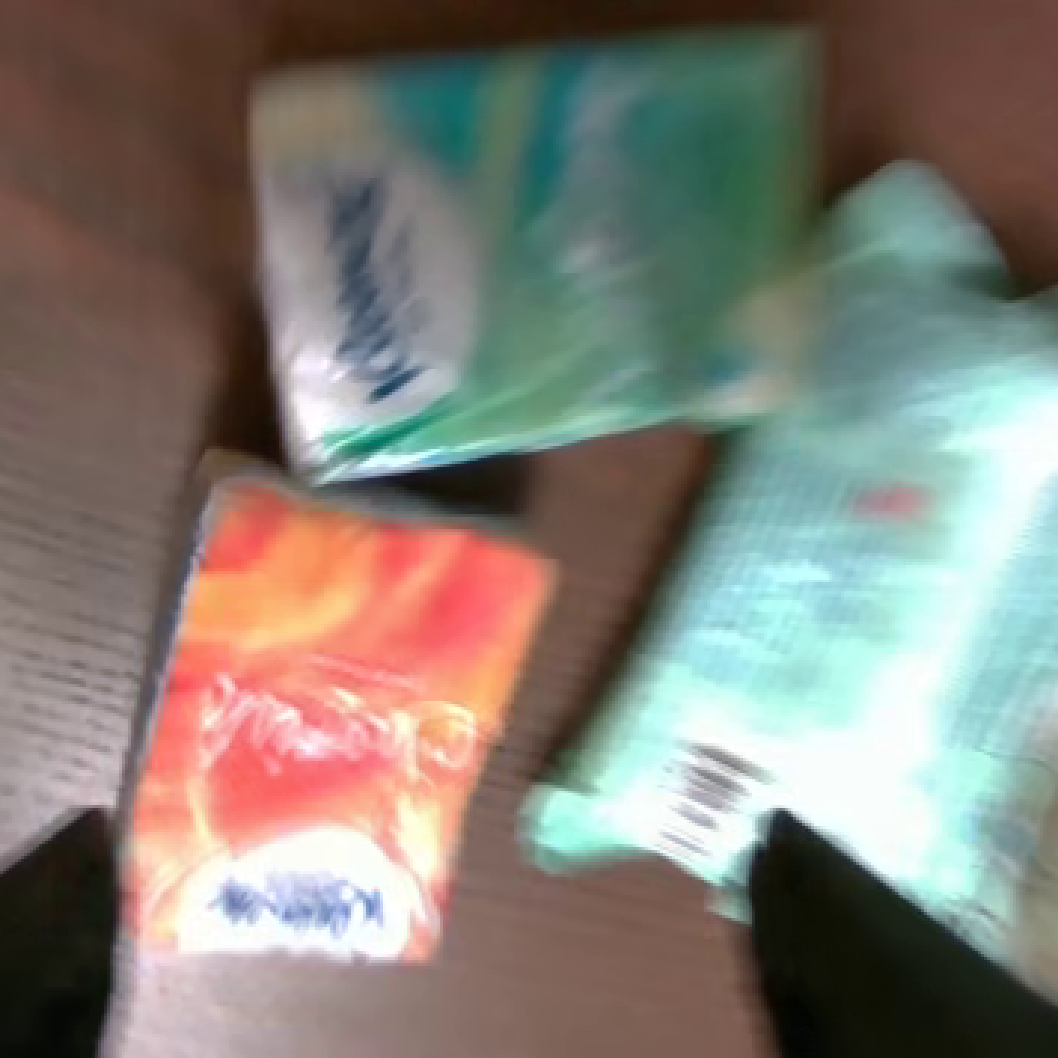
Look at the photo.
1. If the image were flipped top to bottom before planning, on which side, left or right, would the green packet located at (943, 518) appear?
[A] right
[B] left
A
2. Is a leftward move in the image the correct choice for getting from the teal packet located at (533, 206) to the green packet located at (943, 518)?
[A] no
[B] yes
A
